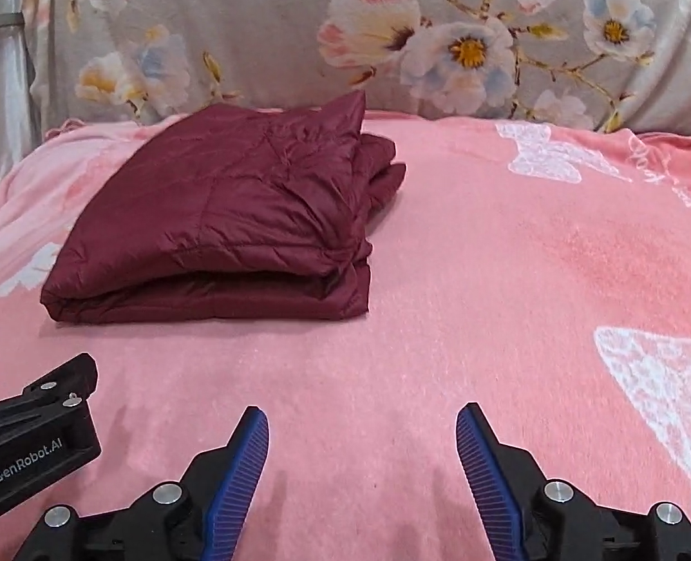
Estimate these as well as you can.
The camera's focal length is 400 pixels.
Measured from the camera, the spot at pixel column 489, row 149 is 57 centimeters away.
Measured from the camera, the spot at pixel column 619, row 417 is 16 centimeters away.
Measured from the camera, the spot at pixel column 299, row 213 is 21 centimeters away.
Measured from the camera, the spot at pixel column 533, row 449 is 15 centimeters away.
